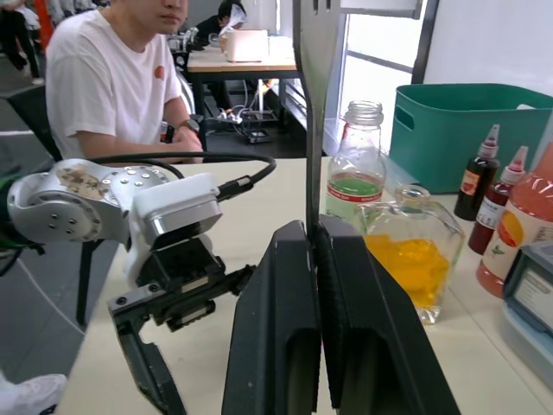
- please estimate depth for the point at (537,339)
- approximately 29.1 cm
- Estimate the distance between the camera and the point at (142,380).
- approximately 16.5 cm
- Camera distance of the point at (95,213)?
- approximately 26.0 cm
